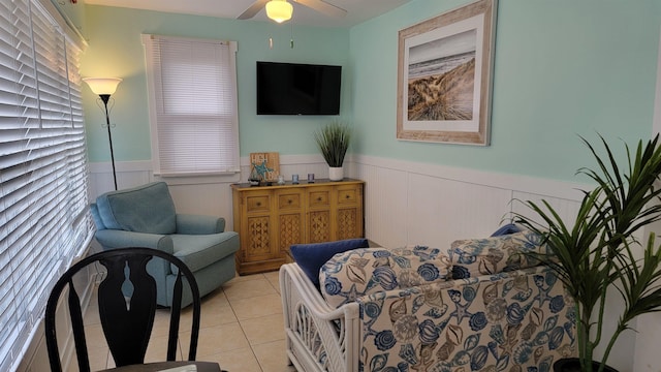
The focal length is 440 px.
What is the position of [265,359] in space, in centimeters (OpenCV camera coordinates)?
(-40, 108, 274)

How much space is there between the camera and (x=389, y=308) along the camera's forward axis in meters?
1.78

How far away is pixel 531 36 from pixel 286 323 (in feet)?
7.44

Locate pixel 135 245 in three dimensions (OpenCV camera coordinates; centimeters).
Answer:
(-144, 44, 324)

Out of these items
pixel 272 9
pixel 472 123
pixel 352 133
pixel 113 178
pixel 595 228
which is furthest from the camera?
pixel 352 133

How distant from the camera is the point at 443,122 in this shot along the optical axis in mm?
3418

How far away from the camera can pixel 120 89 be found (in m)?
4.08

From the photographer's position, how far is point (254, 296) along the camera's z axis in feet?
12.2

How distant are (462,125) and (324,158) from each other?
191 centimetres

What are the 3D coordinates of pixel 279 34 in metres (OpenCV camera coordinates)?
(-0.53, -1.58, 4.58)

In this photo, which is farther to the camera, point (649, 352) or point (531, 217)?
point (531, 217)

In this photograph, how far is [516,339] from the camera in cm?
207

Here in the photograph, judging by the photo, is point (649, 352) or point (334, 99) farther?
point (334, 99)

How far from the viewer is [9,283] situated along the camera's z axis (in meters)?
1.58

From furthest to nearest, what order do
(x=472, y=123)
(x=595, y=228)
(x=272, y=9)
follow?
(x=472, y=123), (x=272, y=9), (x=595, y=228)

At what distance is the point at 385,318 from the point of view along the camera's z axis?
5.84ft

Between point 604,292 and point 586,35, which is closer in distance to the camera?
point 604,292

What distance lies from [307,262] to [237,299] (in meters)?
1.65

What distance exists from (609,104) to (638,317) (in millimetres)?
1060

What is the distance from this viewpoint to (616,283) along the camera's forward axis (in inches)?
87.6

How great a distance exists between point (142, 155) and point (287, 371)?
265cm

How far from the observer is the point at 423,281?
1.91m

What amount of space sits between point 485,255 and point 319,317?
0.83 m
